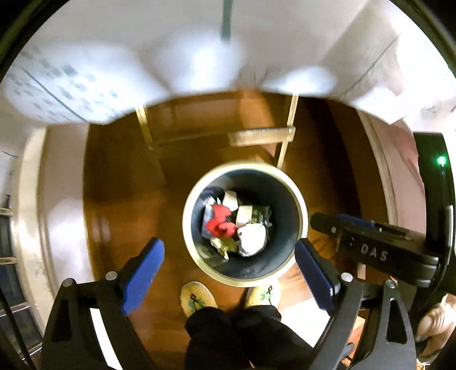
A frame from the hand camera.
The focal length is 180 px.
From the image, the width of the crumpled white paper wad @ [252, 237] is estimated at 6.6 centimeters.
The crumpled white paper wad @ [252, 237] and the white patterned tablecloth @ [199, 51] differ in depth, and the closer of them is the white patterned tablecloth.
Of the round waste bin @ [300, 210] and the red folded paper @ [219, 224], the one in front from the camera's view is the round waste bin.
The 3D distance between the crumpled white paper wad @ [252, 237] and the round waste bin @ [300, 210] comes to 13.1 centimeters.
